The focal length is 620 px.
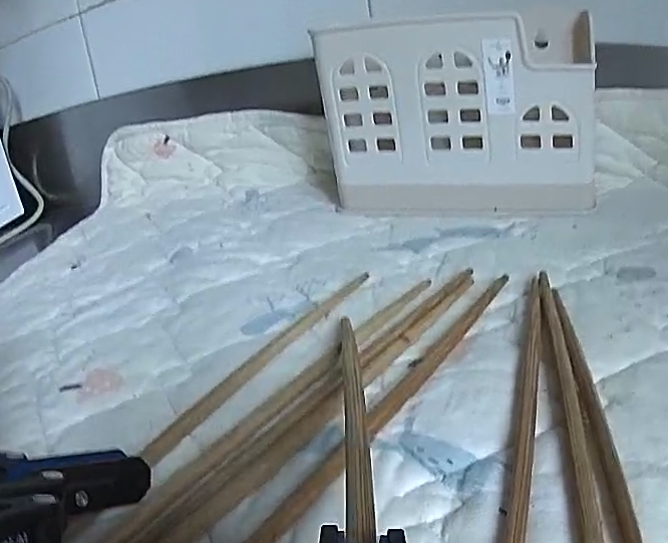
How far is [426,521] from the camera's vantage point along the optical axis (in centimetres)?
18.8

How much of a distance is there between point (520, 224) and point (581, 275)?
0.284ft

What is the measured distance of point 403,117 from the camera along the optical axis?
41.9 cm

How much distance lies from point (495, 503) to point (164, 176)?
0.508m

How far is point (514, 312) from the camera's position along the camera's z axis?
0.980 feet

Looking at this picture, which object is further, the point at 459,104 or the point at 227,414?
the point at 459,104

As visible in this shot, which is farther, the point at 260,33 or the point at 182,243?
the point at 260,33

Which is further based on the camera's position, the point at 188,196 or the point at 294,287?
the point at 188,196

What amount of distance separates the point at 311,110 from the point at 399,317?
294 millimetres

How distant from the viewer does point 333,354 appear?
11.37 inches

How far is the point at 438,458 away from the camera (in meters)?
0.214

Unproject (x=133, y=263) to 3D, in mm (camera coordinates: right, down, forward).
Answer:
(-150, -10, 449)

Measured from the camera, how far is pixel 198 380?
288mm

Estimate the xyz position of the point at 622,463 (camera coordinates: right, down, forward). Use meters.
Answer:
(0.102, 0.064, 0.194)

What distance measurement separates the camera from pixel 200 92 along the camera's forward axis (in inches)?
23.15

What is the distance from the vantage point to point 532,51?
423 millimetres

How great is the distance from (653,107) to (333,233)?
0.868 feet

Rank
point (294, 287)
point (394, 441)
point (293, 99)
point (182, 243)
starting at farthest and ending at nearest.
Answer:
1. point (293, 99)
2. point (182, 243)
3. point (294, 287)
4. point (394, 441)

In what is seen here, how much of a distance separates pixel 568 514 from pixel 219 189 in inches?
18.42

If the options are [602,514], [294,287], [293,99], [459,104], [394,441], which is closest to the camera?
[602,514]

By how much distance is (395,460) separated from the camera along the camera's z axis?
21.8cm

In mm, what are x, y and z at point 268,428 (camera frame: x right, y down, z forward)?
(-27, 64, 246)

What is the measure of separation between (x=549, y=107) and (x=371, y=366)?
22.9 cm
